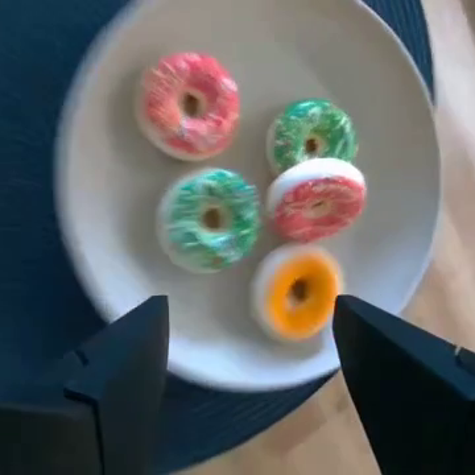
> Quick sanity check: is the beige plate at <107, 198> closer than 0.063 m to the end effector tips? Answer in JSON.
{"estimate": false}
